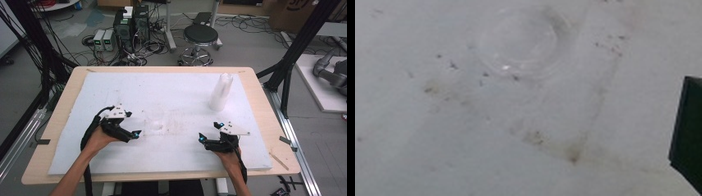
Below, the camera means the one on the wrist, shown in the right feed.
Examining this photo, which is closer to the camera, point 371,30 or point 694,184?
point 694,184

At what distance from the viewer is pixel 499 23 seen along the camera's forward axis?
196 mm

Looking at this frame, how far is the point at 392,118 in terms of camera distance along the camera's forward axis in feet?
0.518

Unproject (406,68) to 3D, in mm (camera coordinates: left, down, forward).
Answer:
(59, -14, 174)

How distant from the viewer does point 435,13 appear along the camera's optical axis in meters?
0.196

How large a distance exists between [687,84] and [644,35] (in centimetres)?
10.1

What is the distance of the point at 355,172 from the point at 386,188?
0.015 metres

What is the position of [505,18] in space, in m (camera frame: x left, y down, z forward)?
(0.013, -0.042, 0.199)

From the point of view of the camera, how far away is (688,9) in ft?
0.707

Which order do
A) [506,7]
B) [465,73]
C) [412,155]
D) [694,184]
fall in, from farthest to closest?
[506,7] > [465,73] > [412,155] > [694,184]

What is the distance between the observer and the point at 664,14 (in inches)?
8.33

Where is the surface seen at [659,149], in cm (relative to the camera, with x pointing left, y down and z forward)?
(-5.3, 2.1, 16.4)

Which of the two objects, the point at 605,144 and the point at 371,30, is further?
the point at 371,30

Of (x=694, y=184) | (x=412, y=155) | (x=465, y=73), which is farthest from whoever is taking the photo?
(x=465, y=73)

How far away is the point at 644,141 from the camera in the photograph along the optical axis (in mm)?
166

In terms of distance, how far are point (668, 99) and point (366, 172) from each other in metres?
0.135

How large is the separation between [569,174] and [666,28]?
0.100 m

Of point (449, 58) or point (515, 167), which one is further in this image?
point (449, 58)

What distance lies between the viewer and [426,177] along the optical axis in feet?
0.476

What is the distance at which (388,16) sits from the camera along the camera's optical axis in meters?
0.191

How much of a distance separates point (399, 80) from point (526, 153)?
6.8 centimetres

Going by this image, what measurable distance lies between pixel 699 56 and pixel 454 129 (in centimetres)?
12.4

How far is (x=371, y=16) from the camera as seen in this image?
0.624 feet
